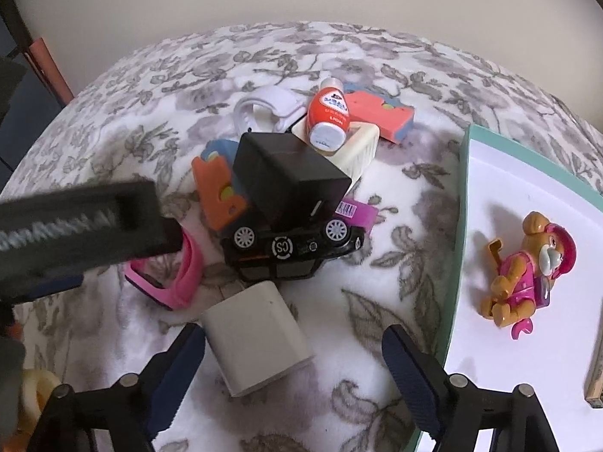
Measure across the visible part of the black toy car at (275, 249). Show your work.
Physical span ~ 6.6 cm
Opposite edges: (224, 251), (359, 248)
Span in the image = sqrt((359 - 224)**2 + (251 - 248)**2) = 135 px
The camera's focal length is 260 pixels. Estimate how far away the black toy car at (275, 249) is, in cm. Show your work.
Distance = focal length * physical span / span in the image = 260 * 6.6 / 135 = 12.7 cm
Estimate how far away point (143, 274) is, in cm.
15.2
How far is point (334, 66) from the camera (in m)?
0.241
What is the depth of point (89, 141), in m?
0.272
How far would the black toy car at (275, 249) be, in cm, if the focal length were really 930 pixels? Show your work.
Distance = focal length * physical span / span in the image = 930 * 6.6 / 135 = 45.5 cm
